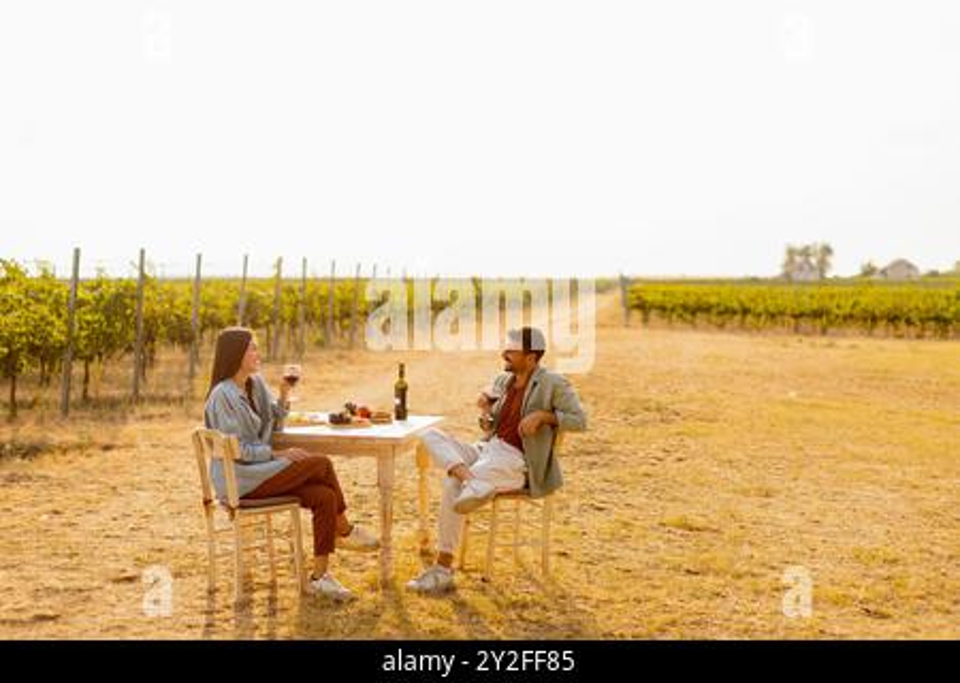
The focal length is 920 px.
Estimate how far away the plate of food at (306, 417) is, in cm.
501.6
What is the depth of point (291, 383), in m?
4.852
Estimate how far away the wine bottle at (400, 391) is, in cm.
515.0
